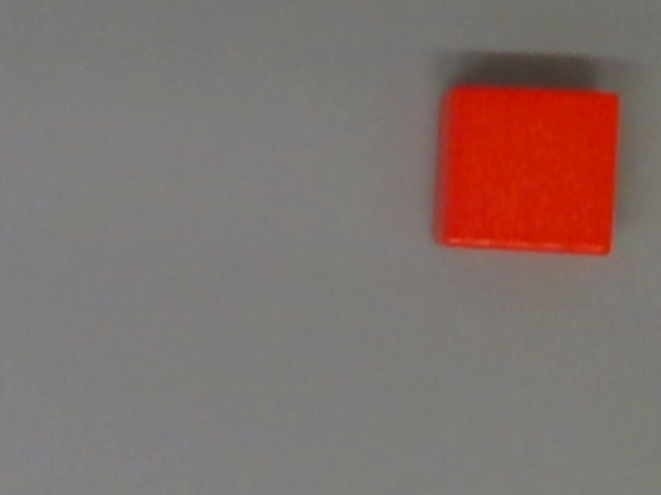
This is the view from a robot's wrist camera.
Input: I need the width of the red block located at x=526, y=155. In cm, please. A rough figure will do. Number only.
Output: 5
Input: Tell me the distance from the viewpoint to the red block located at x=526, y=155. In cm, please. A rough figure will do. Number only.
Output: 43
